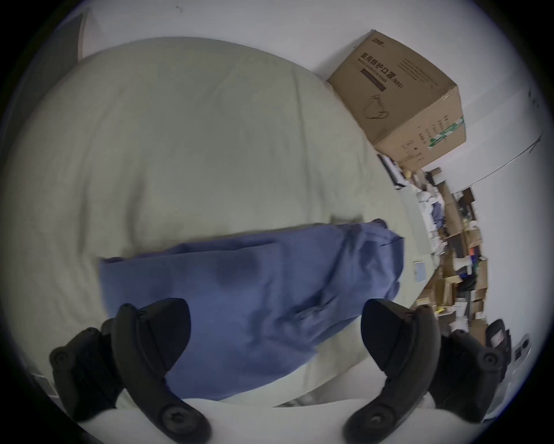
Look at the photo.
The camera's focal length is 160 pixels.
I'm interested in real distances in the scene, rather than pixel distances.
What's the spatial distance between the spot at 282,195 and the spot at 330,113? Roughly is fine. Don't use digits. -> Forty-four centimetres
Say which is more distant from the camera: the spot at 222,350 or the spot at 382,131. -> The spot at 382,131
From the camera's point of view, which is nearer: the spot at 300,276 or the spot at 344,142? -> The spot at 300,276
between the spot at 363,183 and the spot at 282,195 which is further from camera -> The spot at 363,183
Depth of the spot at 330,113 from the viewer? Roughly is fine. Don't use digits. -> Forty-seven centimetres
